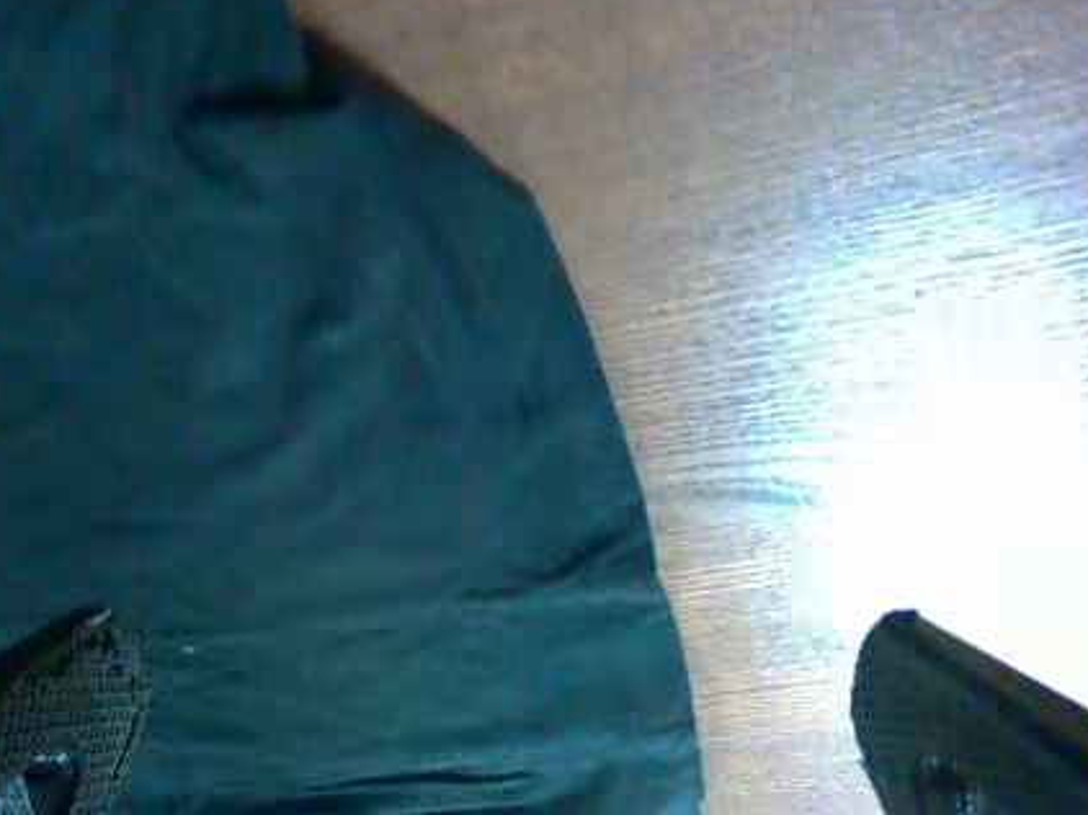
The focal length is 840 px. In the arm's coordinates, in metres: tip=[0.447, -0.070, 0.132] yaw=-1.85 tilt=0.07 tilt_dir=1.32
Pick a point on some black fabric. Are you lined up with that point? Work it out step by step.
Black fabric: at (137, 352)
Spot straight below the gripper: (536, 263)
Offset right in the picture ≈ -0.114 m
Offset up in the picture ≈ -0.032 m
Picture right, in the arm's axes = (cos(yaw), sin(yaw)) = (cos(-1.85), sin(-1.85)) = (-0.276, -0.961)
Picture up, in the arm's axes = (-sin(yaw), cos(yaw)) = (0.961, -0.276)
Move = offset right × picture right + offset up × picture up = -0.114 × (-0.276, -0.961) + (-0.032) × (0.961, -0.276) = (0.001, 0.118) m
Goal = tip + move = (0.447, -0.070) + (0.001, 0.118) = (0.448, 0.048) m
Length of the move = √(0.001² + 0.118²) = 0.118 m
Lined up (within 0.02 m)? 0.118 ≥ 0.02, so no
